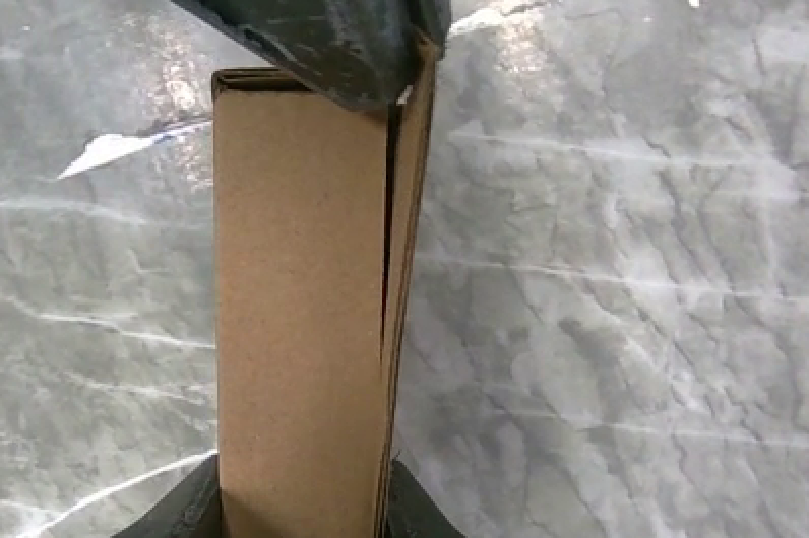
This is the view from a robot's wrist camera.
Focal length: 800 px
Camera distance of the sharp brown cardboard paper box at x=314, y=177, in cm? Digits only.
11.1
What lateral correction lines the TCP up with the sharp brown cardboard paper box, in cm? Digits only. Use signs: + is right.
+0.3
